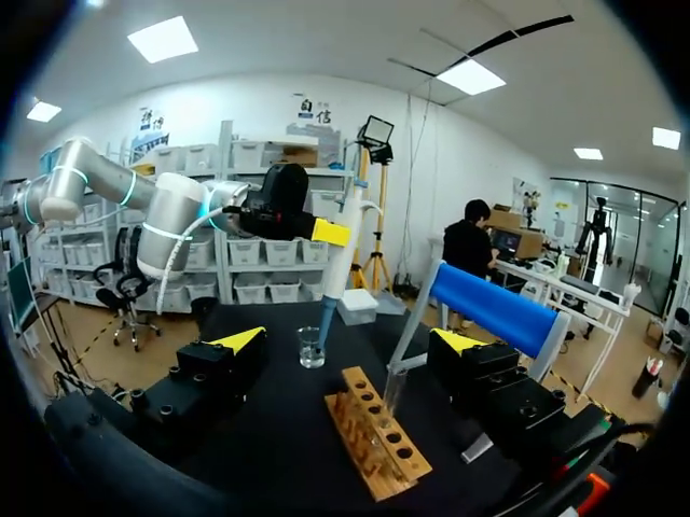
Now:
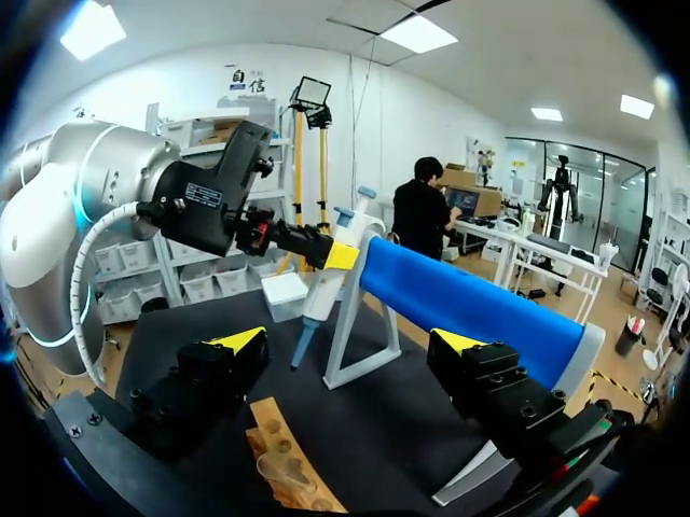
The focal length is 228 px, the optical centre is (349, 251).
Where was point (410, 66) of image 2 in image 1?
[463, 107]
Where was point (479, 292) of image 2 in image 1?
[501, 295]
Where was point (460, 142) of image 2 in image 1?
[508, 184]
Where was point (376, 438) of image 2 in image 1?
[424, 409]
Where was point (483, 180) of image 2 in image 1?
[527, 222]
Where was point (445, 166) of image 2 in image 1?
[493, 207]
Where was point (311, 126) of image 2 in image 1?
[373, 161]
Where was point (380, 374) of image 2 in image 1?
[428, 368]
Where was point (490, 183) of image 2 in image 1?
[533, 225]
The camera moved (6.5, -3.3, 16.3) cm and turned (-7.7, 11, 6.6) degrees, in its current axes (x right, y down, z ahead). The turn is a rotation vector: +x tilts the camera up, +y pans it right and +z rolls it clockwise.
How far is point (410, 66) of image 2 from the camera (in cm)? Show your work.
Match in image 1: (463, 107)
Lens distortion: too large to triangulate
Depth ≈ 220.3 cm
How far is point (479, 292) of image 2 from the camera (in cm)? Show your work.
Match in image 1: (501, 295)
Lens distortion: too large to triangulate
Depth ≈ 16.8 cm
